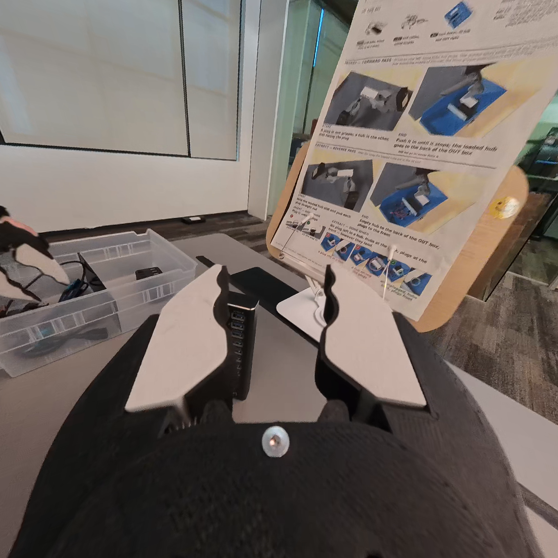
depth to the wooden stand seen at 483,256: 28.1 centimetres.
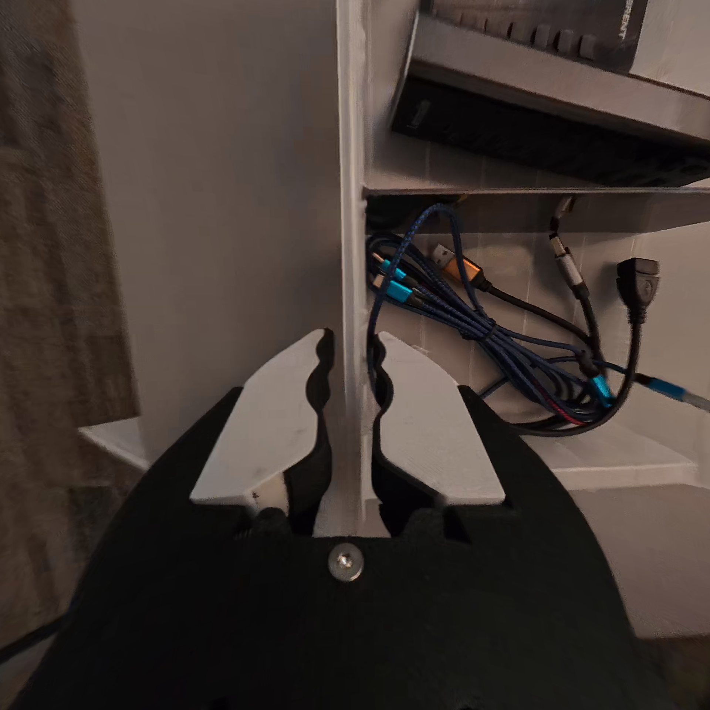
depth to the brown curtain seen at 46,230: 81.9 centimetres.
